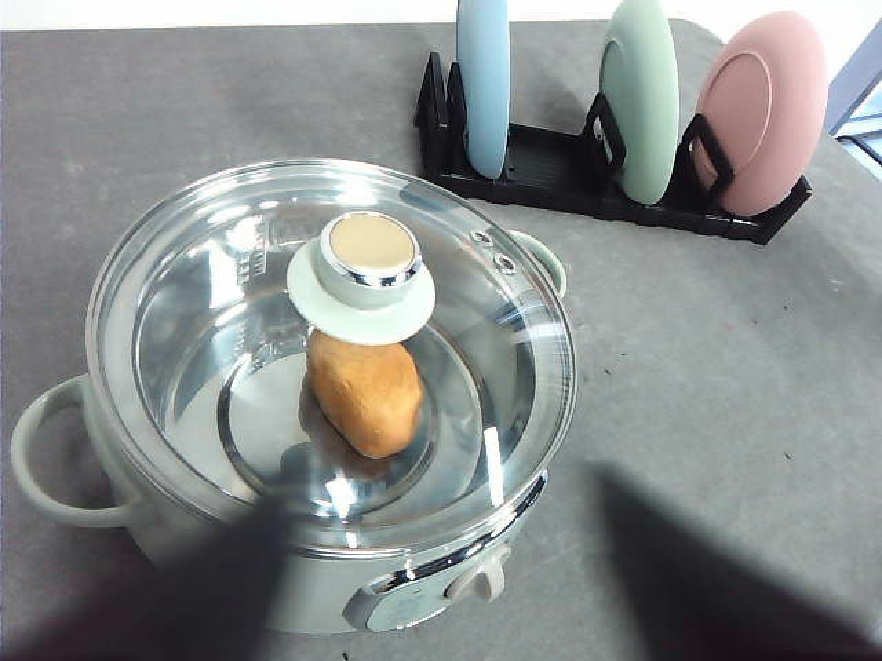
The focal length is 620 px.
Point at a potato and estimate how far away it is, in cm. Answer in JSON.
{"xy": [365, 393], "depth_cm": 34.4}
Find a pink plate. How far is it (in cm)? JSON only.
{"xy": [761, 109], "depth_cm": 60.2}
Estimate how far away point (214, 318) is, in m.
0.380
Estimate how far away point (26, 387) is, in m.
0.401
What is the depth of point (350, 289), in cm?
27.6
